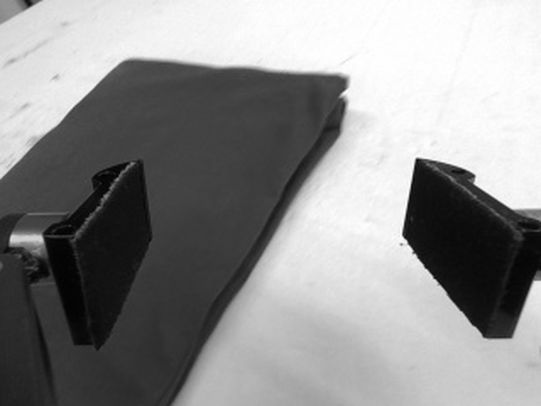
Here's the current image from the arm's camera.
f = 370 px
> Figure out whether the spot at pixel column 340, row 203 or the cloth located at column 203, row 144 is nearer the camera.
The spot at pixel column 340, row 203.
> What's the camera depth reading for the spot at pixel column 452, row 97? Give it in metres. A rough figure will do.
Approx. 0.23 meters.
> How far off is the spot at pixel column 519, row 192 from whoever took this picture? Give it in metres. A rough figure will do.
Approx. 0.18 meters.
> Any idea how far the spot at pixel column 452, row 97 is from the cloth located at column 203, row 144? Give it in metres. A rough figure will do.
Approx. 0.16 meters.
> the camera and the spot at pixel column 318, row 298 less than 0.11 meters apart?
No.
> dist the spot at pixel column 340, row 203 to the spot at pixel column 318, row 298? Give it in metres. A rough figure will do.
Approx. 0.05 meters.
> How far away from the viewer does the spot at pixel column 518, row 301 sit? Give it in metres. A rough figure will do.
Approx. 0.08 meters.
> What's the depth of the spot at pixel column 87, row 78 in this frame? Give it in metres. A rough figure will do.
Approx. 0.35 meters.
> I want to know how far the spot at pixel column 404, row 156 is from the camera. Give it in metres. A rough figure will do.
Approx. 0.20 meters.
